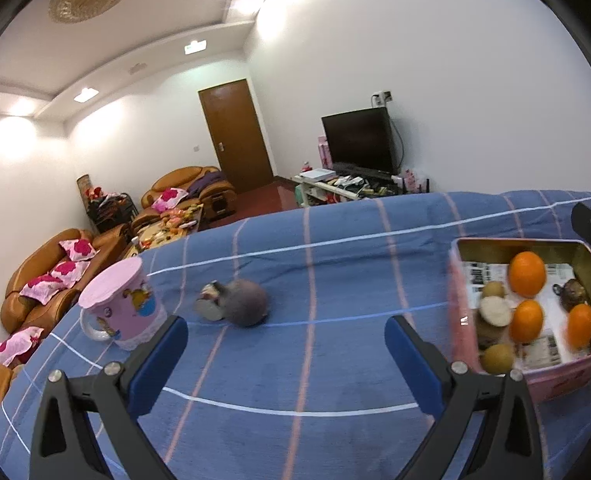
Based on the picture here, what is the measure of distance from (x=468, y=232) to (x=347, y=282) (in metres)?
0.152

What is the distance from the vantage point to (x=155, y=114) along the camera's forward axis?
10.313ft

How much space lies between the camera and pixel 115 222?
2955mm

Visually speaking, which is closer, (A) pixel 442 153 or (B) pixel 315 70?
(A) pixel 442 153

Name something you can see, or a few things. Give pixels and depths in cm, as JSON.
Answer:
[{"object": "blue cloth", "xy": [331, 264], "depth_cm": 25.1}, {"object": "pink lidded mug", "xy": [119, 304], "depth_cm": 19.4}, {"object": "pink metal tray", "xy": [453, 295], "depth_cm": 17.0}, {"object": "dark purple fruit", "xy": [246, 302], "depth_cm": 21.1}]

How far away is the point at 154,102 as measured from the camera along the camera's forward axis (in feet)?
10.079

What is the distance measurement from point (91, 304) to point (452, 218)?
40.6cm

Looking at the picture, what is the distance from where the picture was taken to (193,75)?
3172mm

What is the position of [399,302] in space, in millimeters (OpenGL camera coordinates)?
(99, -58, -206)

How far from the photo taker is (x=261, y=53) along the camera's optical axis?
8.963 feet

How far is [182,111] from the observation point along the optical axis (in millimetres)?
3330

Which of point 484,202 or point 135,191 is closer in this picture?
point 484,202

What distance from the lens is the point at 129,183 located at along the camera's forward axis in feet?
10.852

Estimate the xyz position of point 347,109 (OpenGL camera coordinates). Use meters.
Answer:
(0.443, 1.091, -1.752)

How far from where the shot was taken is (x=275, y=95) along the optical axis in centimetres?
295.0

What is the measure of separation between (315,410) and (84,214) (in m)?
4.527

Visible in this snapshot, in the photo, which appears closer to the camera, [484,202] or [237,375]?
[237,375]

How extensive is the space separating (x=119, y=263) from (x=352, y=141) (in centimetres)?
172.3
